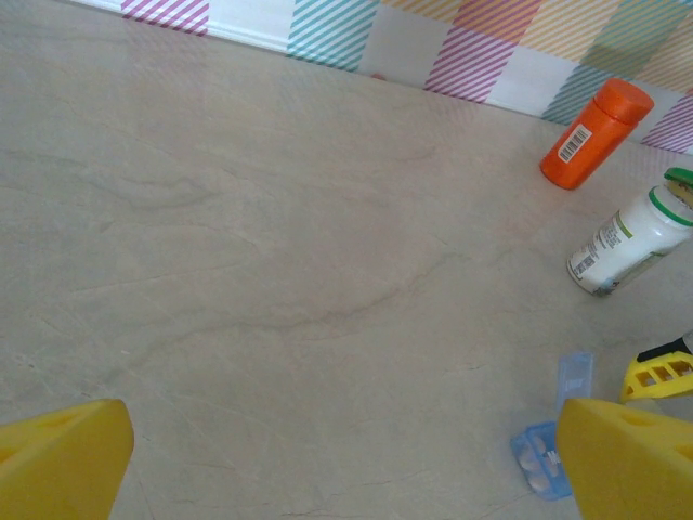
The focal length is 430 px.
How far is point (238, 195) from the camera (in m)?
0.332
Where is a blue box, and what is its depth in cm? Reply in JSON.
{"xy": [533, 446], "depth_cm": 24.9}
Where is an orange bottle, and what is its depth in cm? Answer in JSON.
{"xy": [619, 105], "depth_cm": 40.3}
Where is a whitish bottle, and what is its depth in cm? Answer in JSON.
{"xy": [645, 230], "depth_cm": 32.5}
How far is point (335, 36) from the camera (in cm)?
47.9
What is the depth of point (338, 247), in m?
0.328
